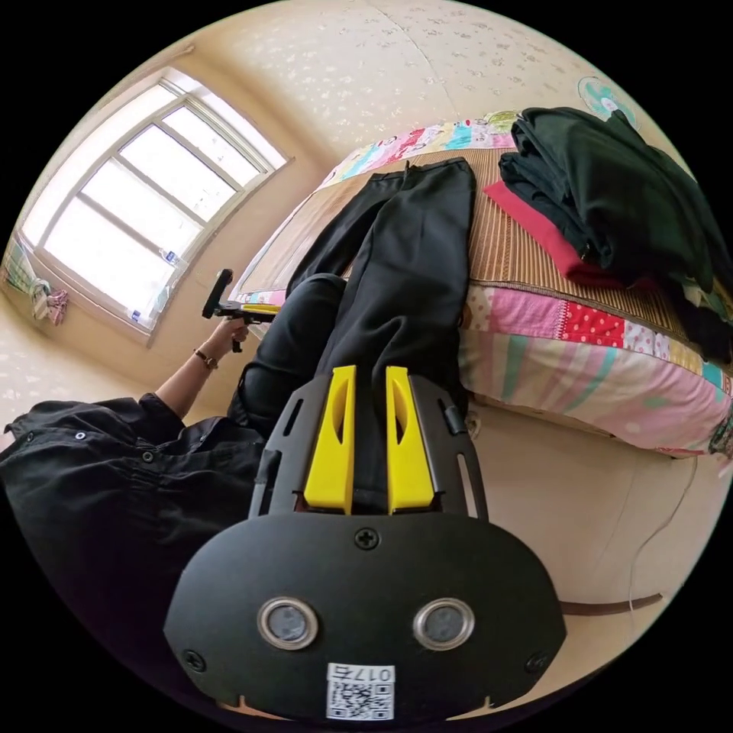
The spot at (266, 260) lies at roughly 88.2 centimeters from the camera.
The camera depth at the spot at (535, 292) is 23.7 centimeters.
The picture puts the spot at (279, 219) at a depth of 137.1 centimeters.
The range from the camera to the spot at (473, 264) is 30.9 centimeters.
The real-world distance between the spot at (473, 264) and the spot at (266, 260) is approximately 94.9 centimeters.
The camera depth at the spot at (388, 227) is 41.8 centimeters.
